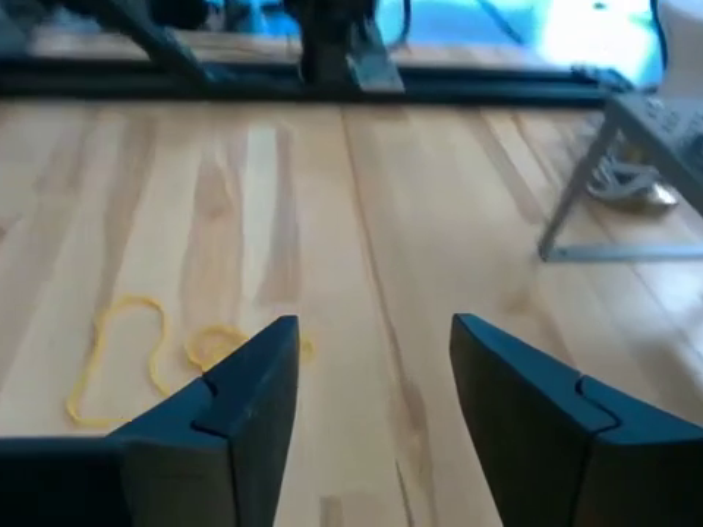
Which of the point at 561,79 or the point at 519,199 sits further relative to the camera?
the point at 561,79

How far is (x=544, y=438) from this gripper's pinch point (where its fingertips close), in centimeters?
4.5

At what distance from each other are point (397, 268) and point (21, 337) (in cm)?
25.6

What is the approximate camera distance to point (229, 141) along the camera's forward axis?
1.516 feet

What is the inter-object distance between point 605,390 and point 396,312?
0.860 feet

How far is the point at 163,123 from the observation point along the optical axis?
0.472 meters

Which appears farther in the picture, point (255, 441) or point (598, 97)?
point (598, 97)

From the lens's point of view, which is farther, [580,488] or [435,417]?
[435,417]

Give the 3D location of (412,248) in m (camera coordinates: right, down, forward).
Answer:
(0.048, -0.012, 0.381)

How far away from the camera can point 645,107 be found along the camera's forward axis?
28.5cm

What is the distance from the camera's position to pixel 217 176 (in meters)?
0.421

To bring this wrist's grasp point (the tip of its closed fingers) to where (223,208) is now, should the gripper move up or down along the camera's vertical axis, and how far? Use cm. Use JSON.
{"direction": "up", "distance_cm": 6.3}

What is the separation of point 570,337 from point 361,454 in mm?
172

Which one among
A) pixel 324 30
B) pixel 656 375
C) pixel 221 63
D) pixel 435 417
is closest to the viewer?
pixel 435 417

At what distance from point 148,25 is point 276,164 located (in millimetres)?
190

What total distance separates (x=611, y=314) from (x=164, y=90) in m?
0.468

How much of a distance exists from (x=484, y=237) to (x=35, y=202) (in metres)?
0.367

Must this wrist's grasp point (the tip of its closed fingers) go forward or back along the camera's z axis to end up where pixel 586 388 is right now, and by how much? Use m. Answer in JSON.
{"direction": "back", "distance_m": 0.037}

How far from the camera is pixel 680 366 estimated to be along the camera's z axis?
0.324 meters

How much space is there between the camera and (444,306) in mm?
341

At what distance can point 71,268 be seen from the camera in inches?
13.05

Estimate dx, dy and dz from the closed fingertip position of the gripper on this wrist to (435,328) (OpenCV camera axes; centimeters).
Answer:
(4.9, 2.7, 21.7)

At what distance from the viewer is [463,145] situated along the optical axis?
0.494m

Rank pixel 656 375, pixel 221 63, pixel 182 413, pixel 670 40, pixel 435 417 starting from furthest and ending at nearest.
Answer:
pixel 221 63 → pixel 670 40 → pixel 656 375 → pixel 435 417 → pixel 182 413

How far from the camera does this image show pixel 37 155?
16.48 inches

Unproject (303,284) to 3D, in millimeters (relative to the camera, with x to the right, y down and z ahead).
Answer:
(-35, 15, 343)

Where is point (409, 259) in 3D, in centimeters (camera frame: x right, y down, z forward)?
(4.4, -0.3, 37.1)
